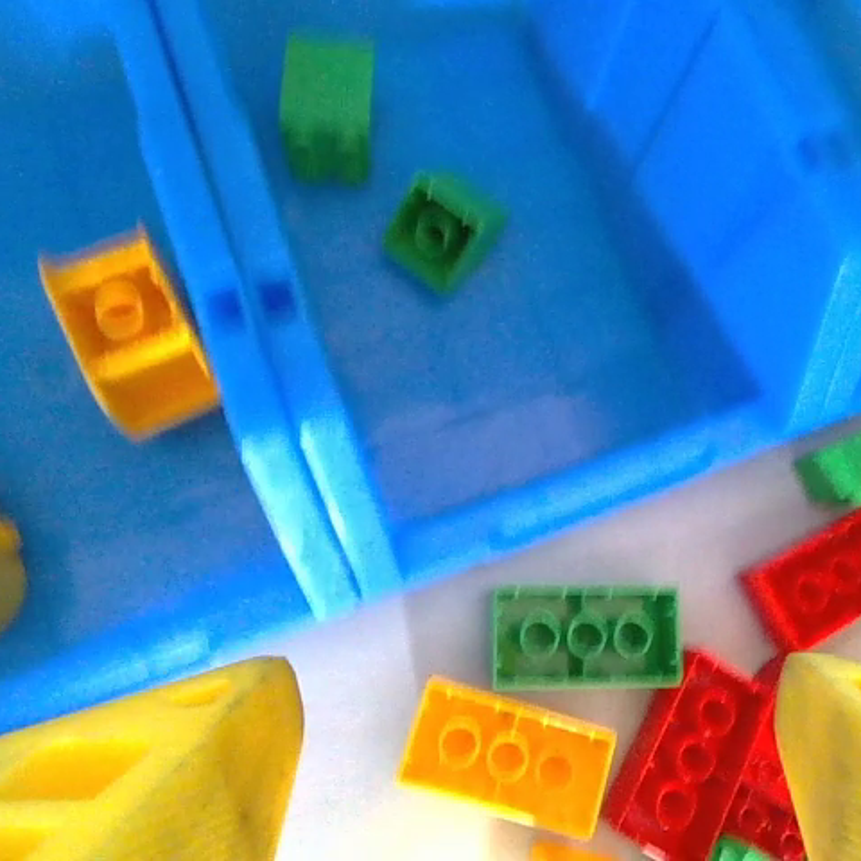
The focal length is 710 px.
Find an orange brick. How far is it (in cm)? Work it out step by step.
Location: (506, 756)
Edge pixels: (411, 727), (604, 788)
Size in pixels = √((604 - 411)² + (788 - 727)²) = 202 px
Actual size ≈ 6.4 cm
Depth = focal length × actual size / size in pixels = 710 × 6.4 / 202 = 22.5 cm
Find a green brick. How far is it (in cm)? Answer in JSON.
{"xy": [583, 637], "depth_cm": 23.7}
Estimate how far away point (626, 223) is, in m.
0.28
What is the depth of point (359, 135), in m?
0.26
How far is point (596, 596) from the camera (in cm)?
24.1
